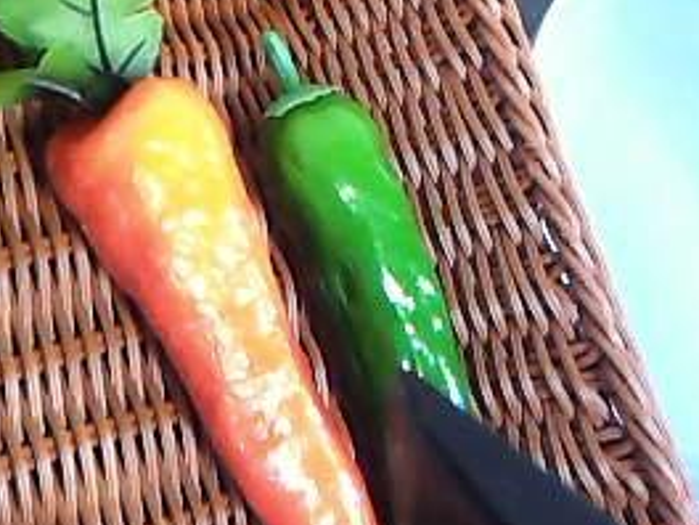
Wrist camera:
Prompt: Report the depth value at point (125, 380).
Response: The camera is 28.7 centimeters from point (125, 380).

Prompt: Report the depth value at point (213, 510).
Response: The camera is 29.4 centimeters from point (213, 510).

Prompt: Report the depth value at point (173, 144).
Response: The camera is 26.1 centimeters from point (173, 144).

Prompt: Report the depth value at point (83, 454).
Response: The camera is 27.6 centimeters from point (83, 454).

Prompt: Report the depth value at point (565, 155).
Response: The camera is 31.3 centimeters from point (565, 155).

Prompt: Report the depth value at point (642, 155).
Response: The camera is 42.9 centimeters from point (642, 155).

